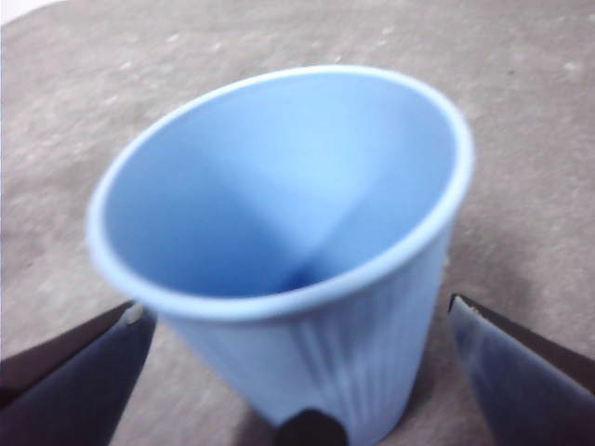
- the cup at (287, 233) depth value: 15.2 cm
- horizontal and vertical TCP correction for the cup at (287, 233): 0.6 cm left, then 1.4 cm up
